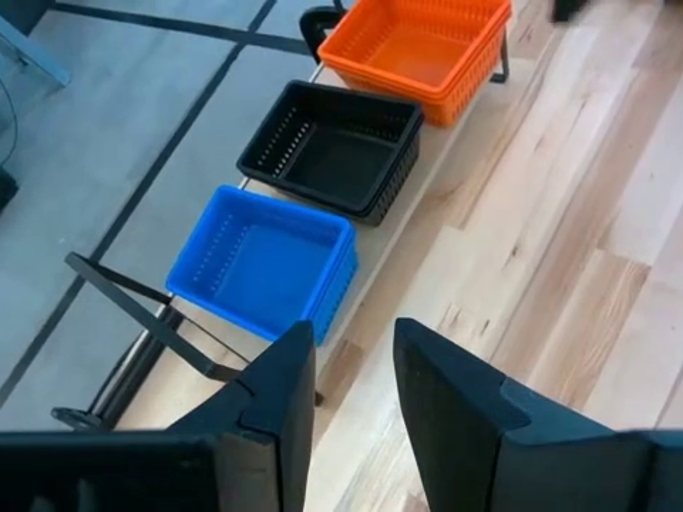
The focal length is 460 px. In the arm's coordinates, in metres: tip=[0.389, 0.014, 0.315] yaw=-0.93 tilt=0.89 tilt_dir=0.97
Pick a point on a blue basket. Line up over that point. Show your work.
Blue basket: at (261, 262)
Going straight down, the gripper lands at: (473, 453)
Offset right in the image ≈ -0.176 m
Offset up in the image ≈ 0.186 m
Image right, in the arm's axes = (cos(yaw), sin(yaw)) = (cos(-0.93), sin(-0.93)) = (0.598, -0.802)
Image up, in the arm's axes = (-sin(yaw), cos(yaw)) = (0.802, 0.598)
Move = offset right · image right + offset up · image up = -0.176 · (0.598, -0.802) + 0.186 · (0.802, 0.598) = (0.044, 0.252) m
New position = tip + move = (0.389, 0.014) + (0.044, 0.252) = (0.433, 0.266) m
Distance to move = √(0.044² + 0.252²) = 0.256 m
Lined up already (within 0.02 m)? 0.256 ≥ 0.02, so no
